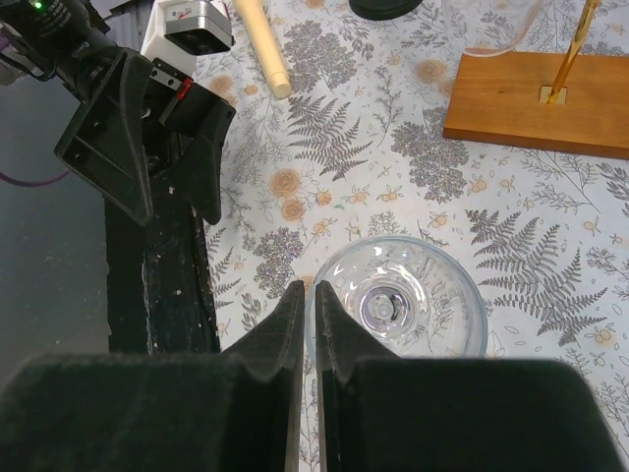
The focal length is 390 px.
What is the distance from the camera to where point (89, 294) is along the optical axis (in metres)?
0.487

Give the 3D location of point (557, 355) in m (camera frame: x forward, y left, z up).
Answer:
(0.341, -0.217, -0.103)

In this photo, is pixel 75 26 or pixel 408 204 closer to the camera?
pixel 75 26

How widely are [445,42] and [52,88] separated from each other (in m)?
0.664

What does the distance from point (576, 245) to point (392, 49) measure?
1.116 ft

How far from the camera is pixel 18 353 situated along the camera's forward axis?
47.9 centimetres

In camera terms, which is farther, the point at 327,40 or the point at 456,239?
the point at 327,40

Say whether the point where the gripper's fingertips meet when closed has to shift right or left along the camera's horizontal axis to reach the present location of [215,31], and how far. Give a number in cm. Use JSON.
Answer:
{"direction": "left", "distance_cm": 7.7}

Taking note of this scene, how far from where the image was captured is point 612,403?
319 mm

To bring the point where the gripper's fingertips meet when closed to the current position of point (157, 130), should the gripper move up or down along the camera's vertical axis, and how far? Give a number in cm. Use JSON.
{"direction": "up", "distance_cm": 12.2}

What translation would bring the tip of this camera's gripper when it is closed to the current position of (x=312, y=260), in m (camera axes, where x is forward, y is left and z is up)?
(0.284, 0.002, -0.003)

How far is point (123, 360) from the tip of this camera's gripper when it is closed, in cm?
11.6

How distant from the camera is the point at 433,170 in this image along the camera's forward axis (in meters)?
0.440

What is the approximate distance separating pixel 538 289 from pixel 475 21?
0.369 meters

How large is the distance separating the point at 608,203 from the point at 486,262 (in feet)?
0.443

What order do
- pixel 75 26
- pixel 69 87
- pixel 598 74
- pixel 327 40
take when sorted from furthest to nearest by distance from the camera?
pixel 327 40, pixel 598 74, pixel 69 87, pixel 75 26

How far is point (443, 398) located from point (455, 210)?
0.411 m

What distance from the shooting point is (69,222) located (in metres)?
0.544

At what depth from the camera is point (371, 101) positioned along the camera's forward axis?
49.9 cm

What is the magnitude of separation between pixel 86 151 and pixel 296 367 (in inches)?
11.42

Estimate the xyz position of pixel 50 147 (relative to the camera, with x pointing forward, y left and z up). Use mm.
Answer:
(619, 429, 151)

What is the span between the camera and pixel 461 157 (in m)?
0.438

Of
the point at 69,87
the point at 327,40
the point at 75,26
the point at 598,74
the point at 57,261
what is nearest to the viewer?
the point at 75,26

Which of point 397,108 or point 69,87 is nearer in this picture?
point 69,87

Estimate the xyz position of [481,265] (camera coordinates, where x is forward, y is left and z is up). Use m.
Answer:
(0.387, -0.167, -0.025)

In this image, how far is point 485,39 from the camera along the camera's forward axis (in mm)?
495

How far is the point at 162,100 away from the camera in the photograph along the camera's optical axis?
342mm
